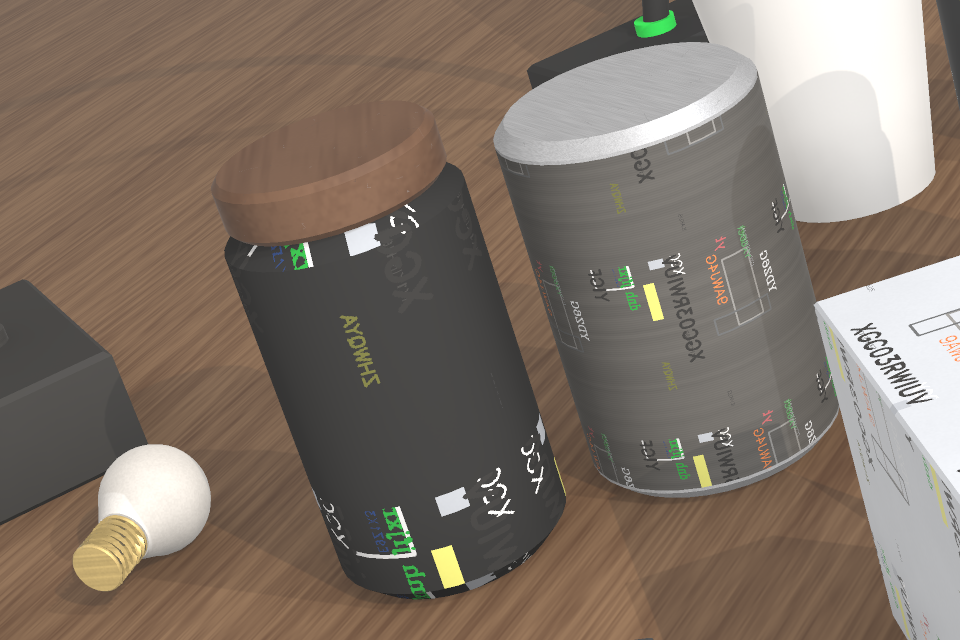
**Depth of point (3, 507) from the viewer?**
~27.2 inches

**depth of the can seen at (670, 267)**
~21.3 inches

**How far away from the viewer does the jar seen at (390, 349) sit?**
~20.8 inches

